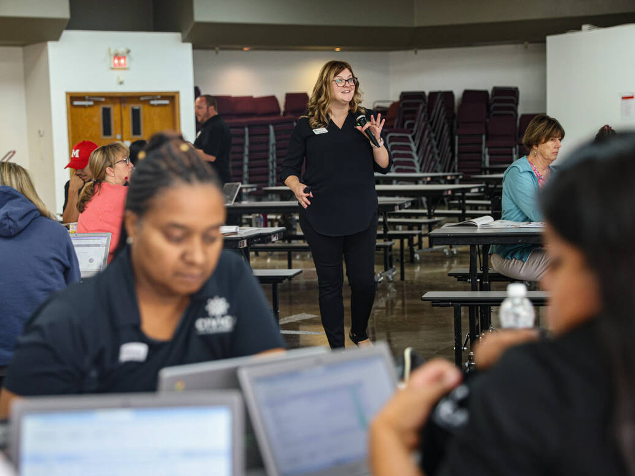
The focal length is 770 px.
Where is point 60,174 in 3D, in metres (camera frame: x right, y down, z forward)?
(-3.71, -0.92, 11.06)

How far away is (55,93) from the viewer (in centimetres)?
1095

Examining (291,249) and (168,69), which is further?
(168,69)

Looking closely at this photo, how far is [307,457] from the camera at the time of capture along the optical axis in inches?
42.9

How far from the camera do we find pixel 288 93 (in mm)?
13818

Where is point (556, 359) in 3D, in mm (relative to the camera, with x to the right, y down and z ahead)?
(264, 134, 849)

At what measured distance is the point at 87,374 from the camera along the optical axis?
1.35 m

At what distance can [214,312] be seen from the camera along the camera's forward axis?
1.43 metres

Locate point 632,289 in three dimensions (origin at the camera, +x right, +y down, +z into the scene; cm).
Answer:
(33, 5, 81)

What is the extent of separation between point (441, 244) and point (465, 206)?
4.51 m

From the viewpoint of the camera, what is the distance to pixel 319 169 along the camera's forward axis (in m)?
3.98

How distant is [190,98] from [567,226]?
37.0ft

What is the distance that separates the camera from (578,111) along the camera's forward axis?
1113 centimetres

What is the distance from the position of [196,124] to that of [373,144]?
8.40 metres

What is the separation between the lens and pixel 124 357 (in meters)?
1.36

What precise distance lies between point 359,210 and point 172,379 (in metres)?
2.84

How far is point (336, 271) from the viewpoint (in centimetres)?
398

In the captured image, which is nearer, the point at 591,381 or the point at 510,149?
the point at 591,381

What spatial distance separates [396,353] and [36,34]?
830 cm

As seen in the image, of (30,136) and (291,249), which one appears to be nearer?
(291,249)

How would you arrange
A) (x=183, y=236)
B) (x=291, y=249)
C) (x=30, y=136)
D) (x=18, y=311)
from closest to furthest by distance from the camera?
(x=183, y=236) → (x=18, y=311) → (x=291, y=249) → (x=30, y=136)

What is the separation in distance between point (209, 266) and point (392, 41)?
475 inches

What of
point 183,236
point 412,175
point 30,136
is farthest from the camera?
point 30,136
